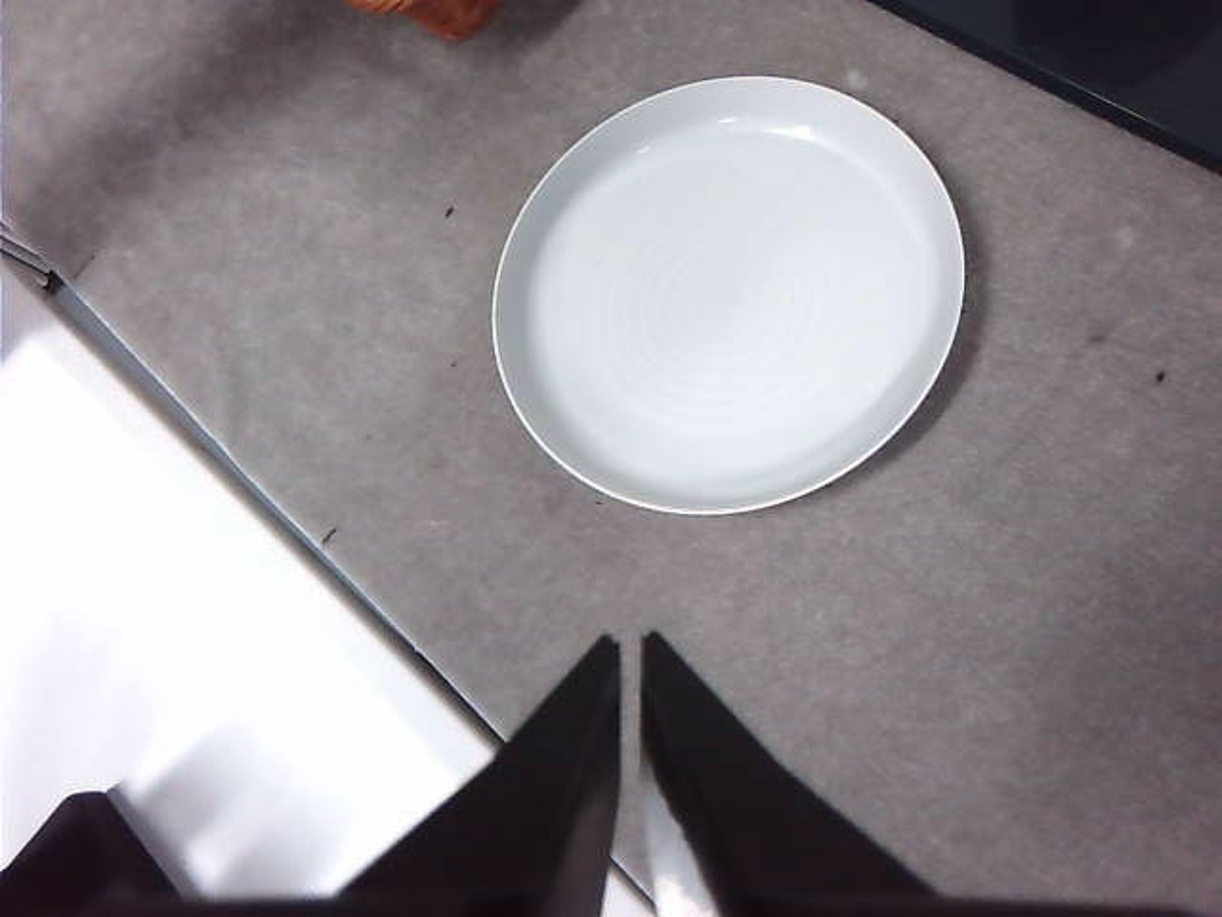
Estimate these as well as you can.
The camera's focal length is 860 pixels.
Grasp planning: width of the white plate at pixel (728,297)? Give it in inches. 7.3 in
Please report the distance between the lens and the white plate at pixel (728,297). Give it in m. 0.352 m
